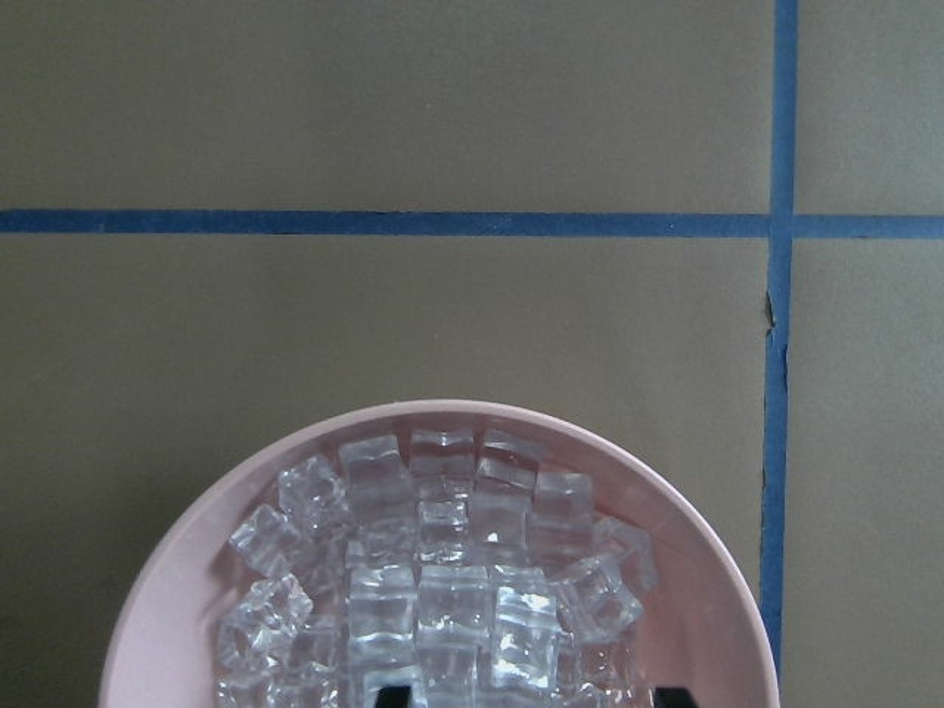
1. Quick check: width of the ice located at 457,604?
Around 2.6 centimeters
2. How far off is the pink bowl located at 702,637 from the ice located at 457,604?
Around 8.5 centimeters
